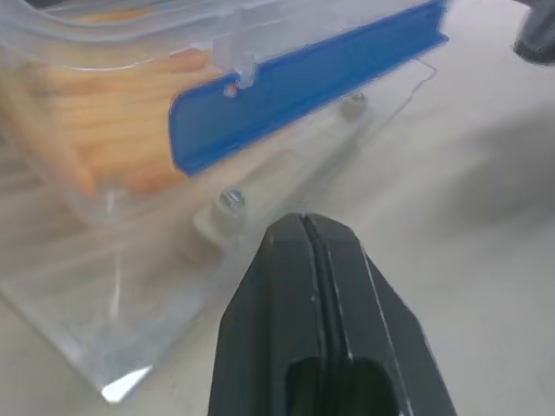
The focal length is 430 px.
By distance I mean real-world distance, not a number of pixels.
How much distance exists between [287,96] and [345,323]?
0.299 feet

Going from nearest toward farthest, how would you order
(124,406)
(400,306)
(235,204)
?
1. (400,306)
2. (124,406)
3. (235,204)

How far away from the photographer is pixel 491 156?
231 millimetres

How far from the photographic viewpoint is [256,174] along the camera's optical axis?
0.636 feet

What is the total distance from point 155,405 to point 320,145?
14.0 centimetres

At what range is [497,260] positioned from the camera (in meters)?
0.183

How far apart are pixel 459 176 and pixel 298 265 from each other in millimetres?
171

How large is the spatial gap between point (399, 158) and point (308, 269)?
161 mm

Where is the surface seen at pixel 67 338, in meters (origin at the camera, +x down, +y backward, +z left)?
(0.041, -0.131, 0.065)

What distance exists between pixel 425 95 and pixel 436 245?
0.114 m

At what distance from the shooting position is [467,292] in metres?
0.169

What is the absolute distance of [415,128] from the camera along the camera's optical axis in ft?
0.770

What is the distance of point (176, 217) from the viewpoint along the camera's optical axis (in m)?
0.165

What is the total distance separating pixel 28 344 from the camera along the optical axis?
0.127 m

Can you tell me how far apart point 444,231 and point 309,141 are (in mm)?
77

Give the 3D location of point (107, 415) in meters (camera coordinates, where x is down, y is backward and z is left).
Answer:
(0.058, -0.118, 0.047)

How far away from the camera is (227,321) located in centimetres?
6.8

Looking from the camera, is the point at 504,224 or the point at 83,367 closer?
the point at 83,367

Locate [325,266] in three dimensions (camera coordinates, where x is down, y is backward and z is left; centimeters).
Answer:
(1.0, -7.0, -0.8)

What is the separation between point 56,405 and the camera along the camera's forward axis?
117mm

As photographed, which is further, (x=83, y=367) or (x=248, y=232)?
(x=248, y=232)

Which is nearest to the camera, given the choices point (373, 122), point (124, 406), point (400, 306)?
point (400, 306)

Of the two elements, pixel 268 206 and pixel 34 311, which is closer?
pixel 34 311
